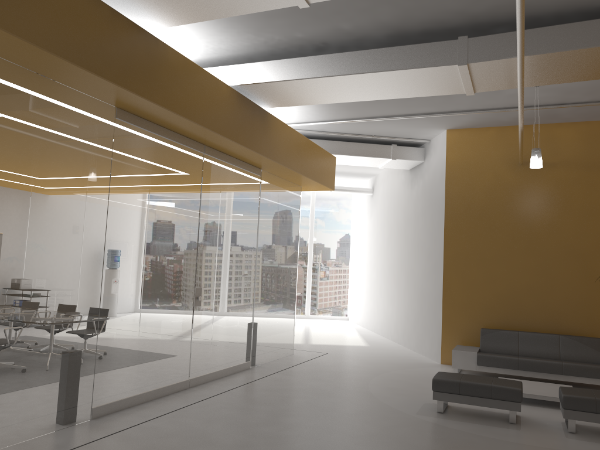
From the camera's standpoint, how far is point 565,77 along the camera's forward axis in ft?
20.0

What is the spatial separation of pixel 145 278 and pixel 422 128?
20.8ft

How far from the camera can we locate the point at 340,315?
58.2ft

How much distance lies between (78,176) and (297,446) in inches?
132

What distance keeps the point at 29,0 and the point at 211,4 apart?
1.60m

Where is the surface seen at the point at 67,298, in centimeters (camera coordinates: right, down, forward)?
(-225, 71, 503)

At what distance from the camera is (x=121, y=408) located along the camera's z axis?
5.73 meters

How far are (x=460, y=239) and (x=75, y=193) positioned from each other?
7.11m

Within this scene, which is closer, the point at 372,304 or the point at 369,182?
the point at 372,304

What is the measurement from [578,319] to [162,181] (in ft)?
24.0

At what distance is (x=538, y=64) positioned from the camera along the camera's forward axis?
18.9ft

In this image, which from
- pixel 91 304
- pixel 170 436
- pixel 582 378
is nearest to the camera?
pixel 170 436

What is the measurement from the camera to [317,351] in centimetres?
1059

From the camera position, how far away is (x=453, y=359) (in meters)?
8.70

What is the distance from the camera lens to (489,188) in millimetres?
9734

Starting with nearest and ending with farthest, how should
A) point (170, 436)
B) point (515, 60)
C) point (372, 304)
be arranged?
point (170, 436) → point (515, 60) → point (372, 304)

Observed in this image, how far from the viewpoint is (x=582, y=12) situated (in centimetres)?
552

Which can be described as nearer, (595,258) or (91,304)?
(91,304)

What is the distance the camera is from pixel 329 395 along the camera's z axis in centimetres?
685

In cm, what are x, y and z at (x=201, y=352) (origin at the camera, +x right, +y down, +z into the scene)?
(-135, 176, 717)

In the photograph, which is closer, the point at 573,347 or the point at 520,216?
the point at 573,347

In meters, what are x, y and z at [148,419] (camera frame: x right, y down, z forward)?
(-1.58, 2.03, 5.42)

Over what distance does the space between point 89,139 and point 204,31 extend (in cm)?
213
